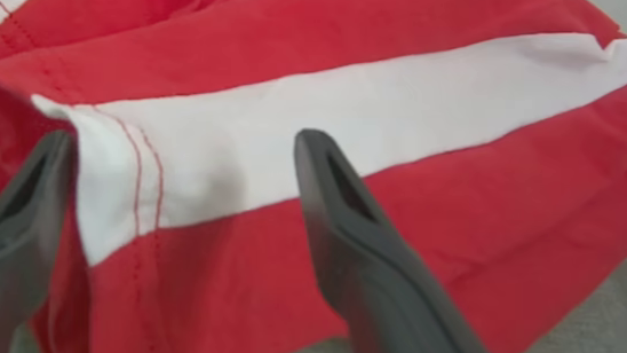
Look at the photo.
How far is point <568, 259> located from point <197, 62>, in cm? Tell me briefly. Taking depth into account, point <568, 259> and point <197, 62> are 14.2 cm apart.
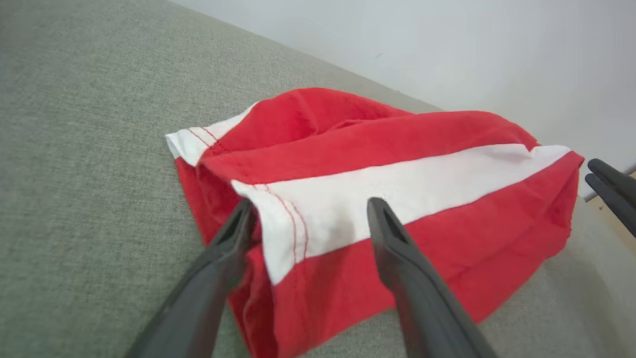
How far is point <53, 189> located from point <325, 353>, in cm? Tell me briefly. Taking depth into account, point <53, 189> and point <325, 353> are 12.8 cm apart.
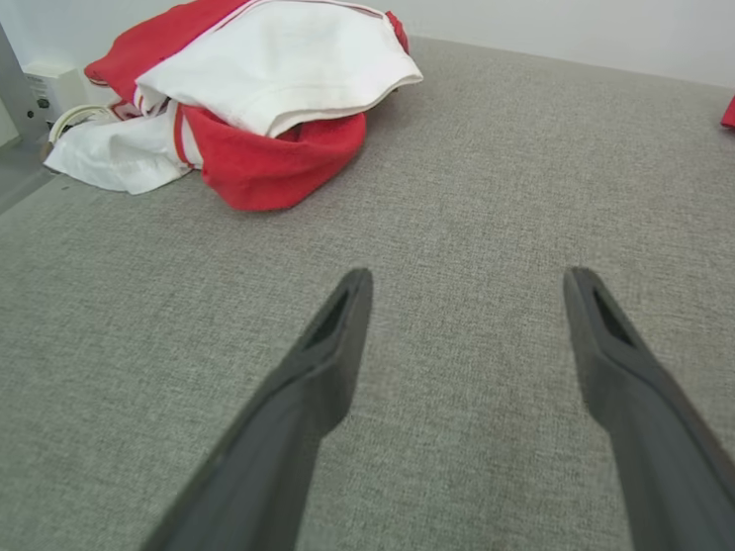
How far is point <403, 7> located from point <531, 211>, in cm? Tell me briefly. Taking depth into account, point <403, 7> and point <531, 211> are 44.4 cm apart.
